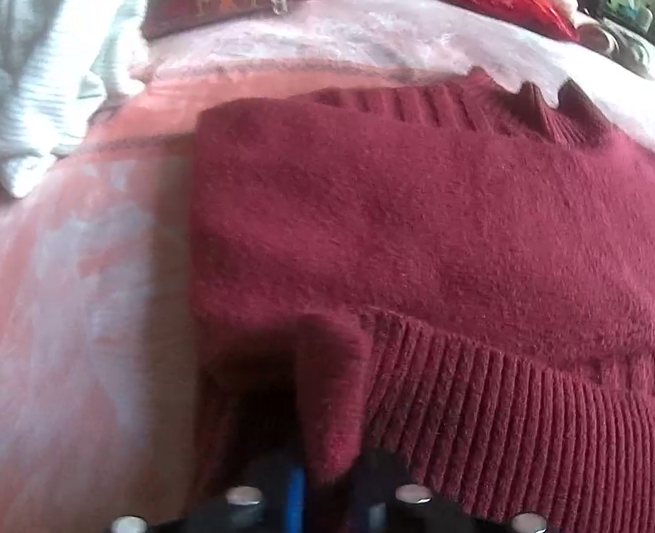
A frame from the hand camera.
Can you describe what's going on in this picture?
A dark red knitted sweater lies folded on a pink and whitish cloth surface, with part of a dark gripper reaching in at the bottom. A pale striped fabric item sits at the upper left, and a few other items, including something bright red, are partly visible along the top edge.

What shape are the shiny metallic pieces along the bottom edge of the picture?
They look like small rounded ovals.

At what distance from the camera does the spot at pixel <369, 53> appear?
31.1 centimetres.

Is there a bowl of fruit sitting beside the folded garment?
No, there is no bowl of fruit beside it.

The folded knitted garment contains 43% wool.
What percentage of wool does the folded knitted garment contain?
The folded knitted garment contains 43% wool.

